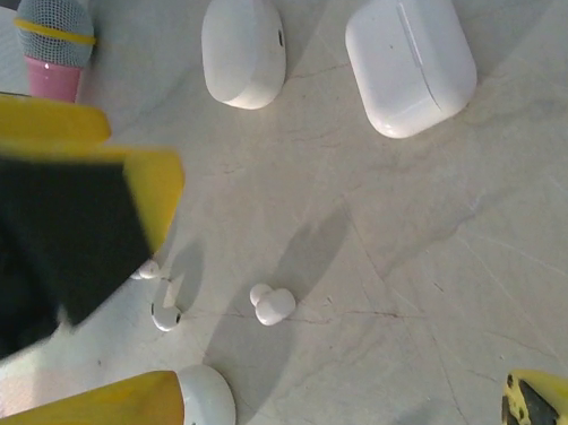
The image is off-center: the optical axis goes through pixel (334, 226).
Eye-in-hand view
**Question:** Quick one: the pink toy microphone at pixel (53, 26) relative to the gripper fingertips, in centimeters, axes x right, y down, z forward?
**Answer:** (-20.3, -17.9, 22.3)

